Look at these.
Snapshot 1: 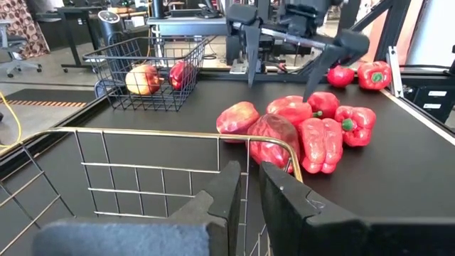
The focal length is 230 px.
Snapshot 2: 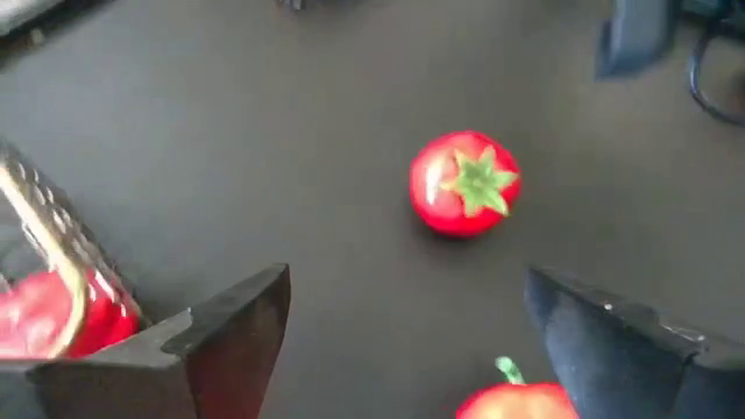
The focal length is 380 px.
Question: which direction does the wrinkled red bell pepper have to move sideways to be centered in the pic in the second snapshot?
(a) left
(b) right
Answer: b

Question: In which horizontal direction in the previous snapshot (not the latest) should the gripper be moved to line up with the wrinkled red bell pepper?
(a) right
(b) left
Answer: a

